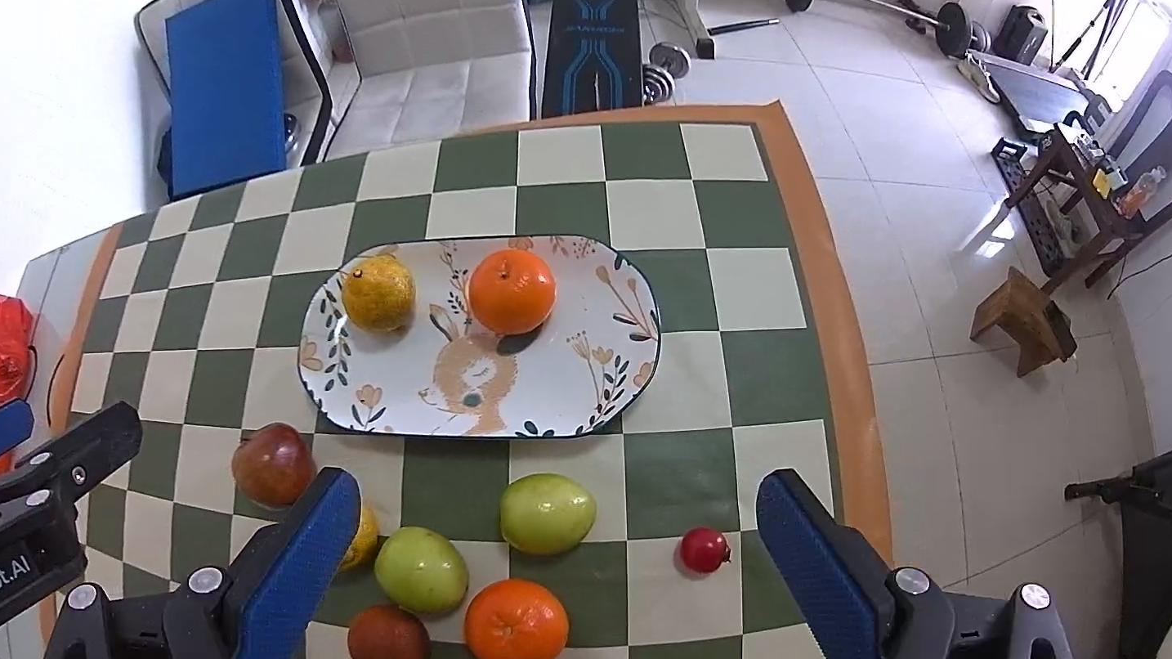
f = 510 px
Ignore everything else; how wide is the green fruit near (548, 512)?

5.8 cm

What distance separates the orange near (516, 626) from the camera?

25.6 cm

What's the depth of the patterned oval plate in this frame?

36.5 cm

